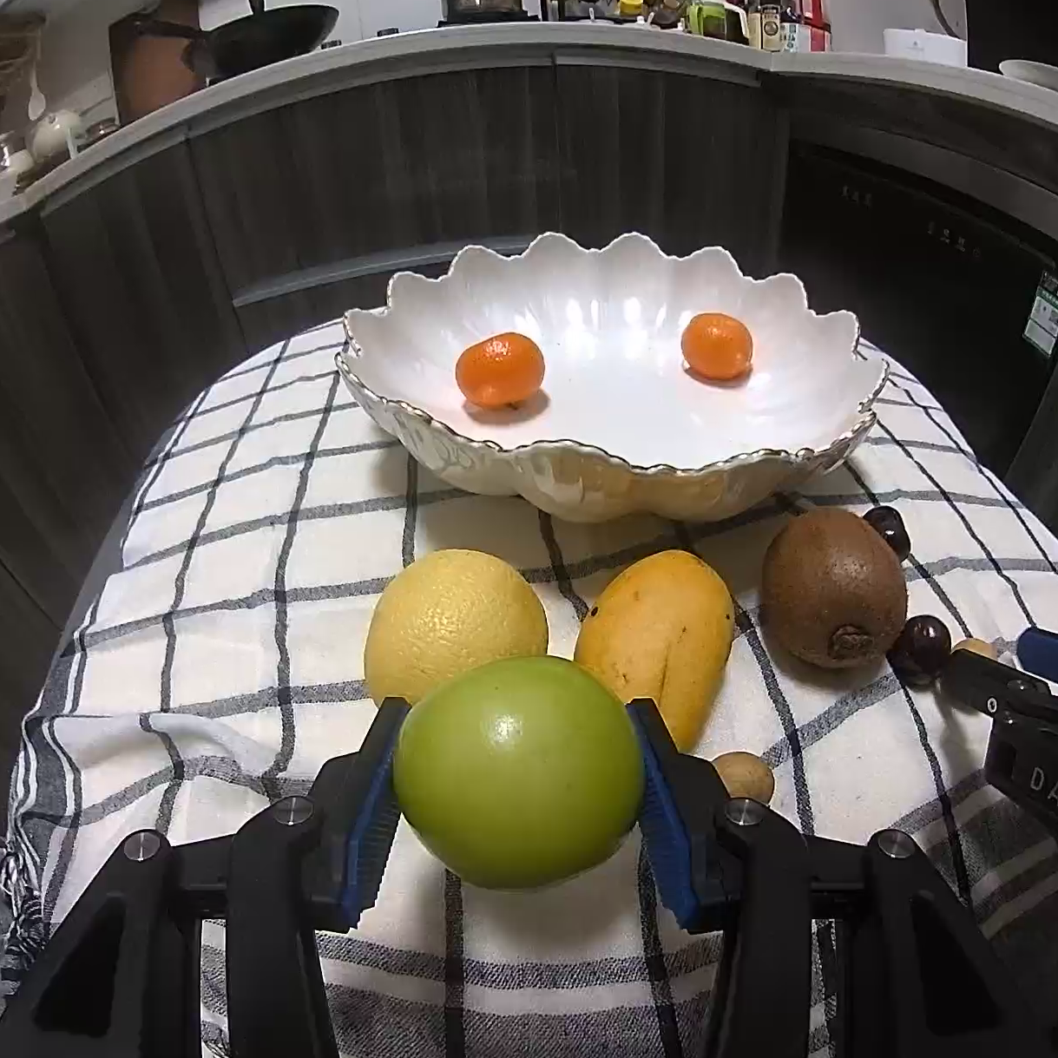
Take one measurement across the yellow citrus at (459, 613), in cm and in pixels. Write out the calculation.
Real size ≈ 5.3 cm
Edge pixels: (364, 649), (531, 587)
Apparent size = √((531 − 364)² + (649 − 587)²) = 178 px
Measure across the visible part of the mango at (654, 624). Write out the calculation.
Real size ≈ 4.9 cm
Edge pixels: (607, 585), (722, 680)
Apparent size = √((722 − 607)² + (680 − 585)²) = 149 px
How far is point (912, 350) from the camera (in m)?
0.520
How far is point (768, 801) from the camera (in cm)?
13.6
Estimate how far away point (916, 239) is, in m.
0.432
